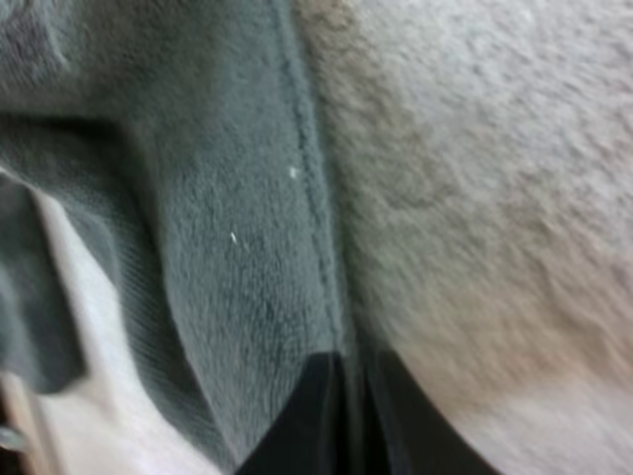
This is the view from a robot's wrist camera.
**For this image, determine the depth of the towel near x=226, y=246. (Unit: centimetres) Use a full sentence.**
The camera sees the towel near x=226, y=246 at a depth of 14.9 centimetres.

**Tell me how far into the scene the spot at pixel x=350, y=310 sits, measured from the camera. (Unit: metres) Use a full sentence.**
The spot at pixel x=350, y=310 appears at a camera distance of 0.137 metres.

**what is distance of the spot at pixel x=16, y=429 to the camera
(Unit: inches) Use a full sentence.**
Along the camera's viewing axis, the spot at pixel x=16, y=429 is 23.0 inches out.

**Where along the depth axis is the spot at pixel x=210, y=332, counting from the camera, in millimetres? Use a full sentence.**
The distance from the camera to the spot at pixel x=210, y=332 is 161 millimetres.

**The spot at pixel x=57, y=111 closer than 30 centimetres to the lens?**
yes

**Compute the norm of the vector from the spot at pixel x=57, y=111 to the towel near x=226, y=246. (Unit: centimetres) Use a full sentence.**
The spot at pixel x=57, y=111 and the towel near x=226, y=246 sit about 6.4 centimetres from each other.

